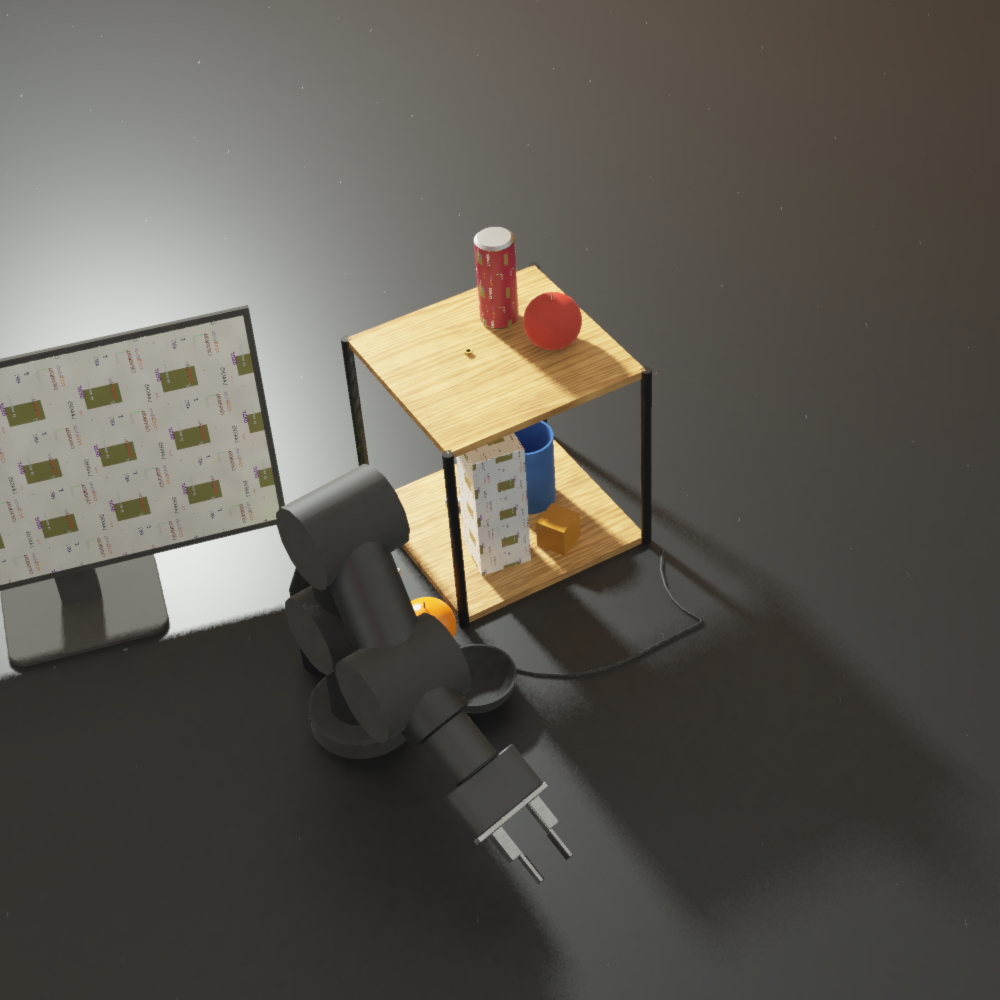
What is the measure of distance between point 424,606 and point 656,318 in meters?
0.789

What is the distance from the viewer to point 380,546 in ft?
6.777

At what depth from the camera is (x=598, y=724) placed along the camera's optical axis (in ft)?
7.632

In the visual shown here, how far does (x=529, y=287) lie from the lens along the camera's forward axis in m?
2.504

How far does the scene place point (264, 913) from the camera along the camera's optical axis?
84.32 inches

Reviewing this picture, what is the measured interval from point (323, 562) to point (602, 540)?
62.9cm

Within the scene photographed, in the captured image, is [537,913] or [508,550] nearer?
[537,913]

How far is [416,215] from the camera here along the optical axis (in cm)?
320.3

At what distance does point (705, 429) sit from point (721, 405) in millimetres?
62

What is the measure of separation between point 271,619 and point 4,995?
63.3cm

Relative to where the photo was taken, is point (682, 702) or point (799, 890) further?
point (682, 702)

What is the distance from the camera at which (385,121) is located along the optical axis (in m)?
3.442

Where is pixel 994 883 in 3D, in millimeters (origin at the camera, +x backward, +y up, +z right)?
(-2117, -448, 578)

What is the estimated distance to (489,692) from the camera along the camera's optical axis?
2.371 metres

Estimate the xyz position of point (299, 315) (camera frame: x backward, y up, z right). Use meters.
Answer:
(-3.005, 0.306, -0.332)

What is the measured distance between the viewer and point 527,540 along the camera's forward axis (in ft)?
8.226

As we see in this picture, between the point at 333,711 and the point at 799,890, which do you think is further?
the point at 333,711

